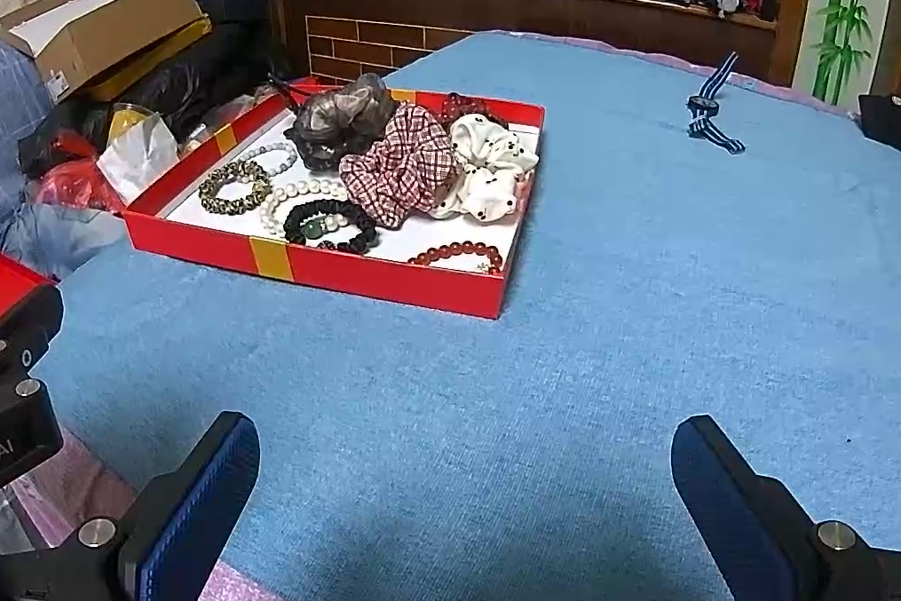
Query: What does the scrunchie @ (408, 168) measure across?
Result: about 7.7 centimeters
